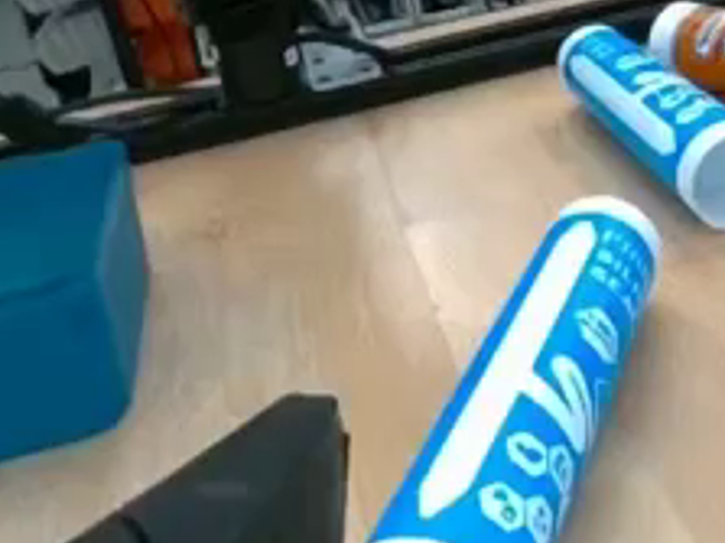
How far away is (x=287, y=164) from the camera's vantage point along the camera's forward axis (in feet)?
2.196

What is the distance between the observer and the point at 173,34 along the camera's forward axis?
2662mm

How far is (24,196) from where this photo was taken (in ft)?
1.783

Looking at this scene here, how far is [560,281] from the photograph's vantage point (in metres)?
0.357

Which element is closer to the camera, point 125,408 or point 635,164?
point 125,408

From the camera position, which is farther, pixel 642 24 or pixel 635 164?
pixel 642 24

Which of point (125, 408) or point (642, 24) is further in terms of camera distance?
point (642, 24)

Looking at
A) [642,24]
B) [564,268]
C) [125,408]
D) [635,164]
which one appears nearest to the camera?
[564,268]

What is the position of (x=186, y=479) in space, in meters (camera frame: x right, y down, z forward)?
(-0.013, 0.016, 0.081)

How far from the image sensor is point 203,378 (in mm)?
457

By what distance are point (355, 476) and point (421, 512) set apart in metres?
0.103

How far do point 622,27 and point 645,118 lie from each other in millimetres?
244

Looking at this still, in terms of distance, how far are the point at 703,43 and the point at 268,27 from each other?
0.290 meters

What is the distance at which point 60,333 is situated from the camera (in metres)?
0.412

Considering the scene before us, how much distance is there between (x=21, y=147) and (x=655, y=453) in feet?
1.769

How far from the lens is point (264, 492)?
0.077m

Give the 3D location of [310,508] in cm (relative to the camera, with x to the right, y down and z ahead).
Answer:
(-0.4, 1.9, 8.7)

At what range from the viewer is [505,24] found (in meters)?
0.787

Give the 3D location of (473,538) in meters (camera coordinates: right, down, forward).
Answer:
(0.028, 0.066, 0.261)

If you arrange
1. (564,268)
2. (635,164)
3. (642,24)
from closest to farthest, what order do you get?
(564,268)
(635,164)
(642,24)

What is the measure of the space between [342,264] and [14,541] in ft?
0.663

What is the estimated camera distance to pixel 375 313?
1.538 ft

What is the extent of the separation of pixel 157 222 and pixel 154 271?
70mm
